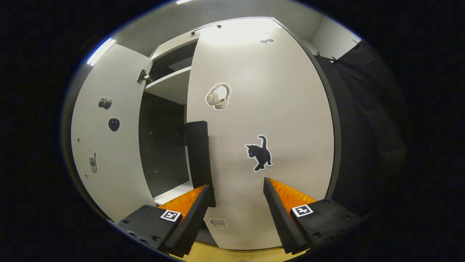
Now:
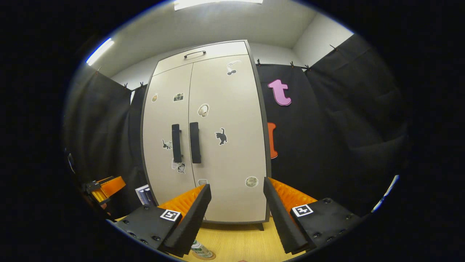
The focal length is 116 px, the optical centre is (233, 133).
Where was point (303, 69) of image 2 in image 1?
[331, 61]
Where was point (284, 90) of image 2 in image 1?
hidden
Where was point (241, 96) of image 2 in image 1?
[294, 73]
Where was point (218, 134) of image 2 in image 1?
[254, 149]
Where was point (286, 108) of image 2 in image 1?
hidden
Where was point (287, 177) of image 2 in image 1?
hidden
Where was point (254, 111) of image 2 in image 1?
[321, 103]
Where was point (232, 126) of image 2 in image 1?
[284, 132]
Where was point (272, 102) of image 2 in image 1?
hidden
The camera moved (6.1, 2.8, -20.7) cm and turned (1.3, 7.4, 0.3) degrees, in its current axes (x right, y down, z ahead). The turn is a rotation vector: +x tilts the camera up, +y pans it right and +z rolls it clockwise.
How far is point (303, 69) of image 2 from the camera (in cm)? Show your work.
Same point in image 1: (331, 61)
Lens distortion: too large to triangulate
Depth by eye ≈ 89.0 cm
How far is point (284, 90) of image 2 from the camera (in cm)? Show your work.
Same point in image 1: hidden, so can't triangulate
Depth by eye ≈ 87.4 cm
